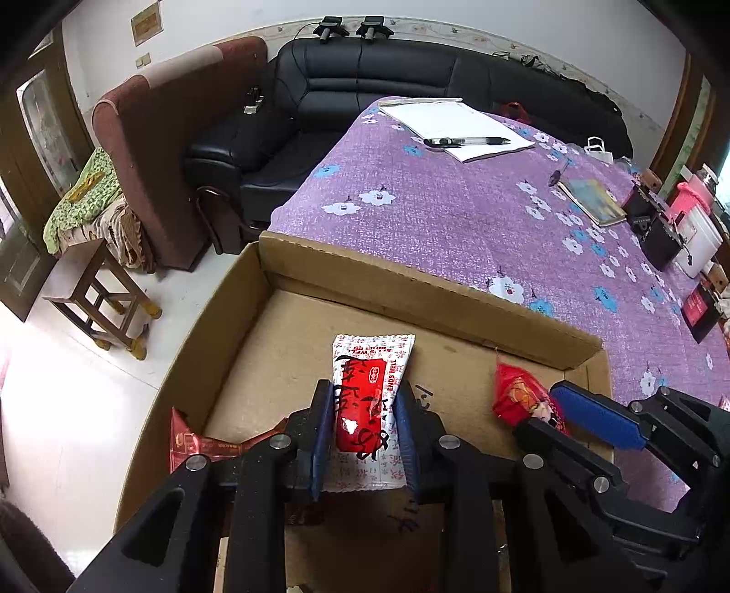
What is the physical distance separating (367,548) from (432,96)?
4.360ft

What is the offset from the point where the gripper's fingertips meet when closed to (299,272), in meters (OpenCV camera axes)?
(-0.031, -0.056, 0.010)

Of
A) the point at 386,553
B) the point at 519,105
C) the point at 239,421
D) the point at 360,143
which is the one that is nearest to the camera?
the point at 386,553

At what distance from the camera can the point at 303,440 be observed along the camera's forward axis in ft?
0.262

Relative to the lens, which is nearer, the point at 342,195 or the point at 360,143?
the point at 342,195

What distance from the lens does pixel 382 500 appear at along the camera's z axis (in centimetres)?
10.4

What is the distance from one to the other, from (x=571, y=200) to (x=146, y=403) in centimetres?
134.9

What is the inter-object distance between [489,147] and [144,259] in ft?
4.472

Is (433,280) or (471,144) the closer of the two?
(433,280)

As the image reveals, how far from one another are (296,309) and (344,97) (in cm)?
122.2

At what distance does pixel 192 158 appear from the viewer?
80.0cm

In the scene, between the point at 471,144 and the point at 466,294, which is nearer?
the point at 466,294

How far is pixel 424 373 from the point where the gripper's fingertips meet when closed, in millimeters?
33

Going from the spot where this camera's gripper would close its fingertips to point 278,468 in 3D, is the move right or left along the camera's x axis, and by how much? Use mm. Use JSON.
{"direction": "left", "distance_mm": 23}

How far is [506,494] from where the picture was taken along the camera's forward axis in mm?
61

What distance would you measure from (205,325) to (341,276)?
0.068 meters

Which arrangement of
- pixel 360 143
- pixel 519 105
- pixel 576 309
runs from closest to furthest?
1. pixel 576 309
2. pixel 360 143
3. pixel 519 105

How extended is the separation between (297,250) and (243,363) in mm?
63

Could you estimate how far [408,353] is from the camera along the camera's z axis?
12.3 cm

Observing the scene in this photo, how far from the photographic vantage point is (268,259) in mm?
138

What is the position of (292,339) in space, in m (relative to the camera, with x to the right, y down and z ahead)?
(-0.036, 0.013, 0.142)

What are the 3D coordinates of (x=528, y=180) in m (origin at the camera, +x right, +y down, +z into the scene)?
(0.197, -0.158, 0.260)

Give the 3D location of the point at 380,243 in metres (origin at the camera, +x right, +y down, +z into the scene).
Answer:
(0.013, -0.047, 0.182)

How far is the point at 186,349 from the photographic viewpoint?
100 millimetres

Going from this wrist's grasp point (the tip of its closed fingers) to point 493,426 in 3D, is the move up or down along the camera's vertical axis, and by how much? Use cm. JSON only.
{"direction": "down", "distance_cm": 2.2}

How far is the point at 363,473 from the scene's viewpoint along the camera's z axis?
0.324ft

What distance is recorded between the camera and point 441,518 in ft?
0.325
